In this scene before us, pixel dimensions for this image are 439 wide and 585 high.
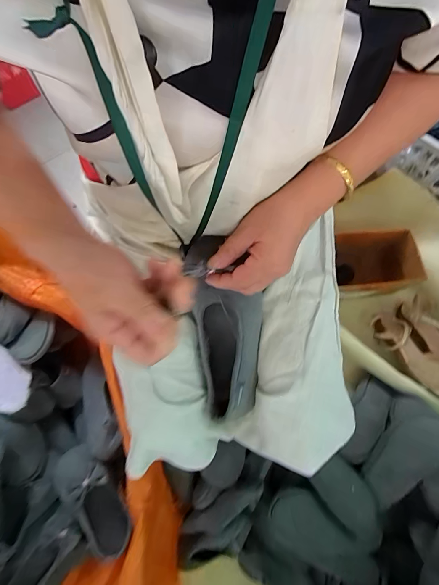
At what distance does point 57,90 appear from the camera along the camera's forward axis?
198 millimetres

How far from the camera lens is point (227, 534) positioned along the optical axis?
0.581 metres

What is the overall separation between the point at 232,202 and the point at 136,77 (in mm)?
137

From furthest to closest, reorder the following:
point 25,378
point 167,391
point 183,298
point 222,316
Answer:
point 25,378 → point 222,316 → point 167,391 → point 183,298

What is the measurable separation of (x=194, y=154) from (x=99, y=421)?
0.588 meters

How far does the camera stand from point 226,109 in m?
0.198

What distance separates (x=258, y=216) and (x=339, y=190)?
90 mm

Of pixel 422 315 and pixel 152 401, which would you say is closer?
pixel 152 401

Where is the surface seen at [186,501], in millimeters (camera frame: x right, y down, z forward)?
(-69, 445, 621)

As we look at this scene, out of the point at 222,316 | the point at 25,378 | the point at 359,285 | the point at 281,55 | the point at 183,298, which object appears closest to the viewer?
the point at 281,55

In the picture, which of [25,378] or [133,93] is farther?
[25,378]

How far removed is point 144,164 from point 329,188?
0.188 metres

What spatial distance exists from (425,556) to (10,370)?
0.885 m

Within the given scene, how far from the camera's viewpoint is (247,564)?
2.112 feet

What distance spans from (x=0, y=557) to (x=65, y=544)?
0.105 m

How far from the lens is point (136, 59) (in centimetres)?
15.8

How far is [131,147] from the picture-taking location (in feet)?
0.674

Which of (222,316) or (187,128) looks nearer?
(187,128)

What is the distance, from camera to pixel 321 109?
19.5 cm

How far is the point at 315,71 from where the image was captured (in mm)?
173

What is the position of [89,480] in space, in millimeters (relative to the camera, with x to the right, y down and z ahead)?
(-255, 368, 573)

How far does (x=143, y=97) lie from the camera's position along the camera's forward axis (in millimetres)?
174

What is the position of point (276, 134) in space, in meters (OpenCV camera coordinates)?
(0.040, -0.113, 0.209)
